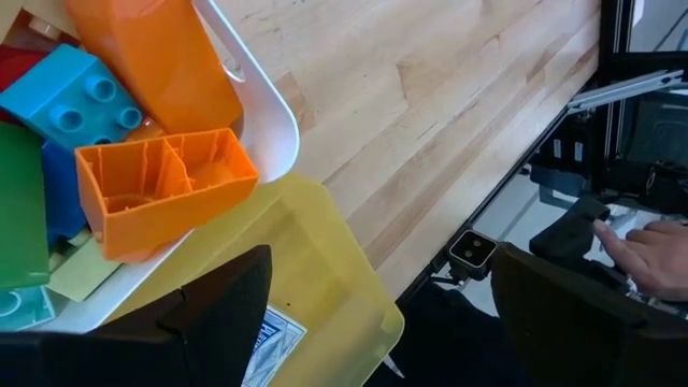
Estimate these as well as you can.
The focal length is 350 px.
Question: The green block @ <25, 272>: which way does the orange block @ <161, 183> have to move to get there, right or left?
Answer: left

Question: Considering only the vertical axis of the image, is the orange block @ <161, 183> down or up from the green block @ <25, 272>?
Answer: up

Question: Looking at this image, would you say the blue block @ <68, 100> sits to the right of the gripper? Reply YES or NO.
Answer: NO

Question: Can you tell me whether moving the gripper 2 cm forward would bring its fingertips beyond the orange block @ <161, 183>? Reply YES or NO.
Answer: NO

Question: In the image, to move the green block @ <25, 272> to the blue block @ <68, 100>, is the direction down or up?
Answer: up

